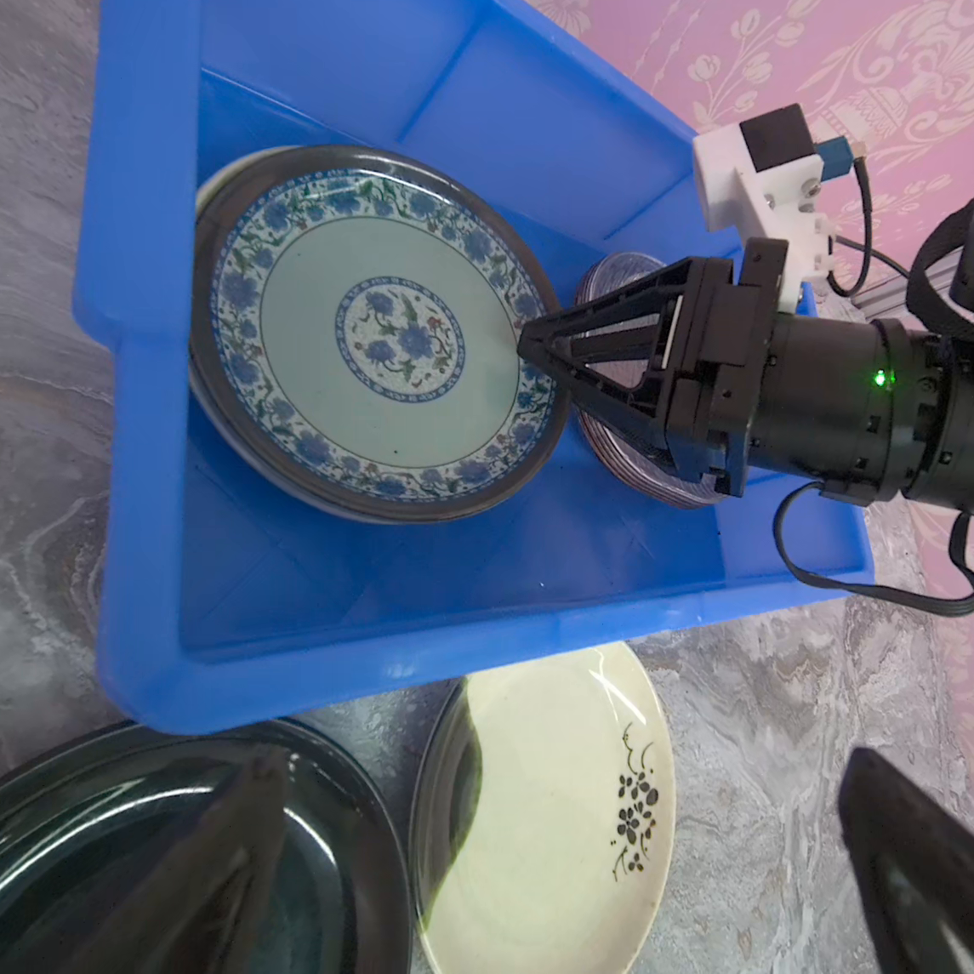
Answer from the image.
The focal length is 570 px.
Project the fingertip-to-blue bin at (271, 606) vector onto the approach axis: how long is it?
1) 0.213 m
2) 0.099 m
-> 2) 0.099 m
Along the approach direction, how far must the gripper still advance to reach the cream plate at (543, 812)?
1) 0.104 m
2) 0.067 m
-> 1) 0.104 m
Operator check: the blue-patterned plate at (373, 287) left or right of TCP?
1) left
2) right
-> 1) left
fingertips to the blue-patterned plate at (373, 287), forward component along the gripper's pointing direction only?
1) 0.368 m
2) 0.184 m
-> 2) 0.184 m
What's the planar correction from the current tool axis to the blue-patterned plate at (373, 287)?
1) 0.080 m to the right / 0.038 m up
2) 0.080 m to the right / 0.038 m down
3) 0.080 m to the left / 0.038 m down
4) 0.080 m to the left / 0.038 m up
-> 4) 0.080 m to the left / 0.038 m up
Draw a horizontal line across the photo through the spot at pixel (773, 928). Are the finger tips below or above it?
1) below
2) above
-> 2) above
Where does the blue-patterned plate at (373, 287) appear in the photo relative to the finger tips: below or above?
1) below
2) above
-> 2) above
